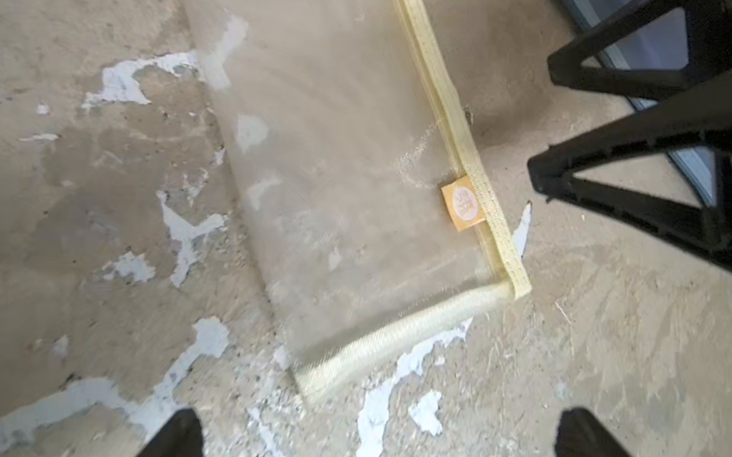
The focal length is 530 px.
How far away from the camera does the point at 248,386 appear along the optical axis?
0.199m

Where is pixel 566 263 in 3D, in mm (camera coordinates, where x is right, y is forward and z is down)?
(103, 273, 15)

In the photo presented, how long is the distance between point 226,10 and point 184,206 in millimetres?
80

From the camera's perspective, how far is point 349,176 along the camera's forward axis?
0.227 metres

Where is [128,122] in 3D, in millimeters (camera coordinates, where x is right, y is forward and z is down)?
(-86, 191, -37)

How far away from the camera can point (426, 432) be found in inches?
8.91

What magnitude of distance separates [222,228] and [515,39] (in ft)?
0.622

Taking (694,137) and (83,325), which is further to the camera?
(83,325)

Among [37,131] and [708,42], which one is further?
[708,42]

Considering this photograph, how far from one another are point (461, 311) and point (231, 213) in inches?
4.11

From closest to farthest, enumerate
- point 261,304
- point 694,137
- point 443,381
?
point 694,137
point 261,304
point 443,381

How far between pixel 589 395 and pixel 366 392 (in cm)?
12.0

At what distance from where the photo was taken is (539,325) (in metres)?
0.260

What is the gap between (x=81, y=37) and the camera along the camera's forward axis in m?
0.188

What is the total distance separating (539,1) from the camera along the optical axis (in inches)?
11.78

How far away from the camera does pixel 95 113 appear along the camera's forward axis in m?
0.187

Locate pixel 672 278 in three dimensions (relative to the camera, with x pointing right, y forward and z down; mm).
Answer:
(178, 307, 26)

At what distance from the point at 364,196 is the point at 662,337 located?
189 mm

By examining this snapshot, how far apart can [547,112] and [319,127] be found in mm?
138

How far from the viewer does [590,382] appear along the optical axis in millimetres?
268

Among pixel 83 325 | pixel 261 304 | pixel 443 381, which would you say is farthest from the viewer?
pixel 443 381

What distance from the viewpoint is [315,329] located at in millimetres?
211

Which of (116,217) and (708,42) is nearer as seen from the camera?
(116,217)
